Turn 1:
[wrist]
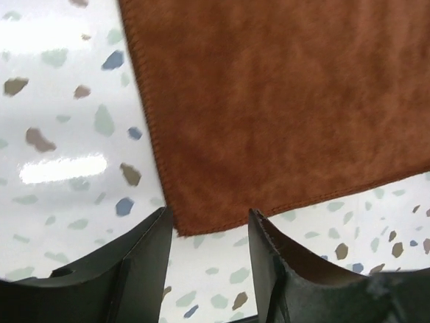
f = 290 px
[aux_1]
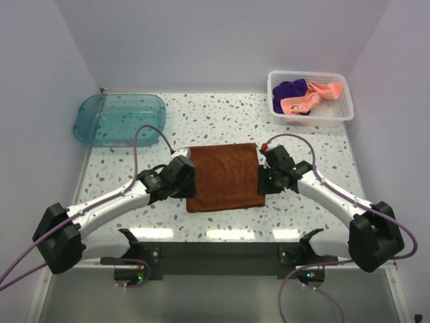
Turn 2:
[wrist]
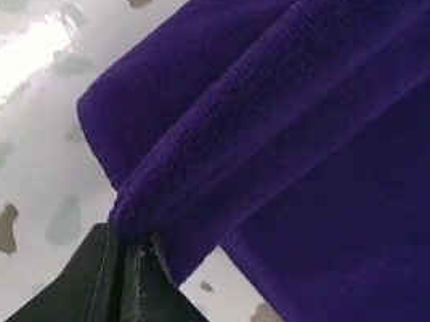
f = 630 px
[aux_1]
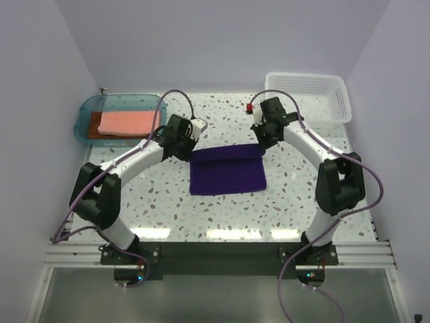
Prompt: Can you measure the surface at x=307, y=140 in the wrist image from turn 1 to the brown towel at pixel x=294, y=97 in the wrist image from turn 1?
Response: Approx. 1.5 in

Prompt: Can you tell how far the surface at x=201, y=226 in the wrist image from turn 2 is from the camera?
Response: Approx. 6.4 in

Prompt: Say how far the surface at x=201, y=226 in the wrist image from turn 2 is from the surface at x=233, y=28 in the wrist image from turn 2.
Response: Approx. 2.8 in

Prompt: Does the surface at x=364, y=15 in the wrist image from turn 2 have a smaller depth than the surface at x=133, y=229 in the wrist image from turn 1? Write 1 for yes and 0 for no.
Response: 0

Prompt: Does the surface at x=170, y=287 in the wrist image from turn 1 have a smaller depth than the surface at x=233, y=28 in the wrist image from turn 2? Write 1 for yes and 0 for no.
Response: 0

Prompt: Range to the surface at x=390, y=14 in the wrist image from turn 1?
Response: Approx. 8.5 in

